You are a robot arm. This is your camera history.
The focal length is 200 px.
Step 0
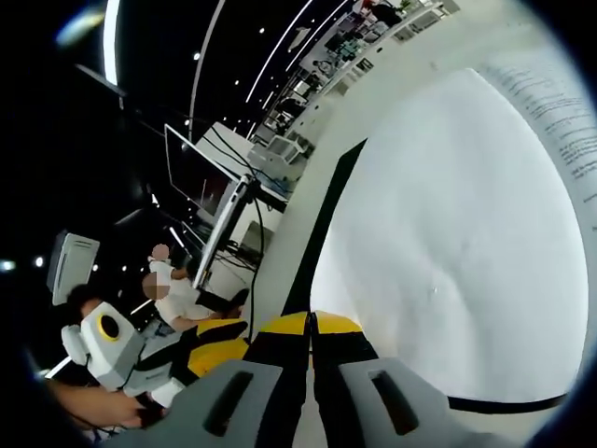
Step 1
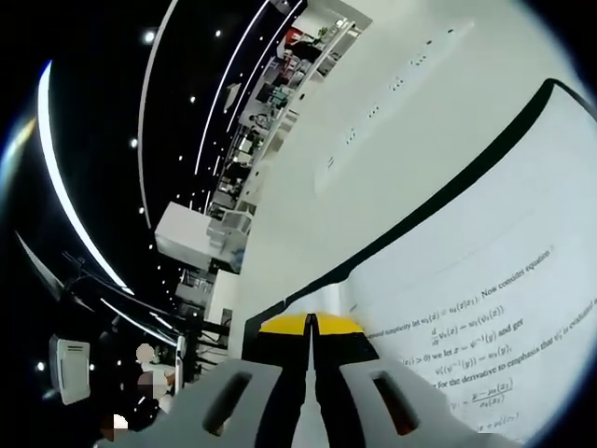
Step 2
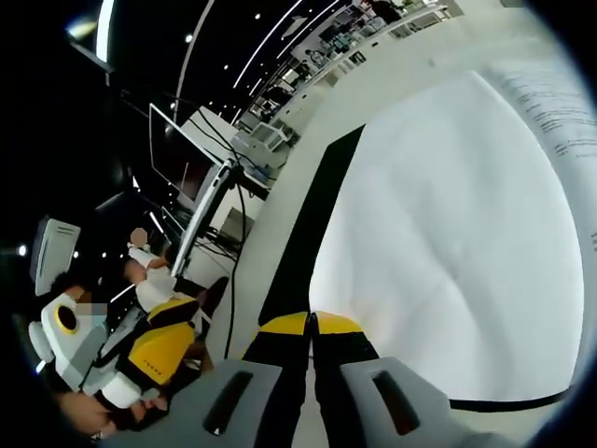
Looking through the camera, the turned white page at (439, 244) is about 0.10 metres away.
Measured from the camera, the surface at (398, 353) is 0.09 metres away.
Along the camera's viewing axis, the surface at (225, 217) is 1.83 metres out.
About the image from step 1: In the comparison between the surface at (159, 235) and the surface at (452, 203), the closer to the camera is the surface at (452, 203).
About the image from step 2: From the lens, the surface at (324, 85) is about 2.09 metres away.
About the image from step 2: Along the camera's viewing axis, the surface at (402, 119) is 0.20 metres out.
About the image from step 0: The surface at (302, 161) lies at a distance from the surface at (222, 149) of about 2.11 metres.
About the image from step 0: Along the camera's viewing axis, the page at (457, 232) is 0.10 metres out.
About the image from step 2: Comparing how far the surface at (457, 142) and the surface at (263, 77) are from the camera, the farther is the surface at (263, 77).
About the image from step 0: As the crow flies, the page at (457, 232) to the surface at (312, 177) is 0.38 metres.
